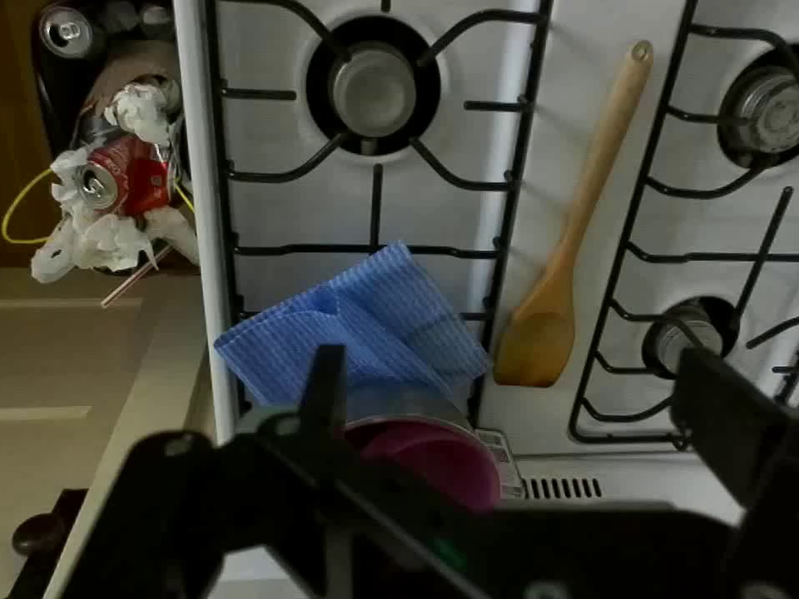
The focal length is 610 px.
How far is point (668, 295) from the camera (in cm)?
57.1
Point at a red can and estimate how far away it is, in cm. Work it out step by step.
Pixel: (126, 171)
Opposite edges: (80, 177), (166, 173)
Apparent span = √((166 − 80)² + (177 − 173)²) = 86 px
True span ≈ 9.3 cm
Distance from the camera = focal length × true span ÷ apparent span = 610 × 9.3 ÷ 86 = 66.0 cm
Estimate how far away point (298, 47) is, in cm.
43.4
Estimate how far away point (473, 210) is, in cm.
51.6
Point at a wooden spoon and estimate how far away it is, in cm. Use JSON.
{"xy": [540, 329], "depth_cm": 54.5}
